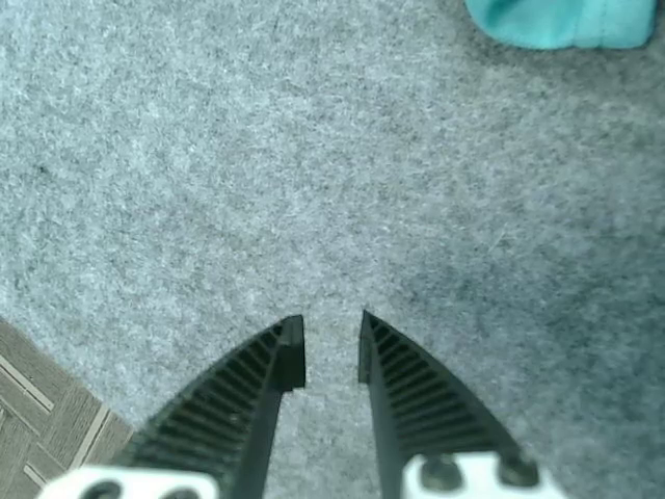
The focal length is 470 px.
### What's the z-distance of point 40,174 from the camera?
21.3 centimetres.

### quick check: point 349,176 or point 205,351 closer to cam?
Point 349,176.

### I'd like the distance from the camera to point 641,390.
14.0 centimetres.

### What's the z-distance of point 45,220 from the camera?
21.4 centimetres.

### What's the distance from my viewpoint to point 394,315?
16.3 centimetres.

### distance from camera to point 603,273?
14.2 centimetres.

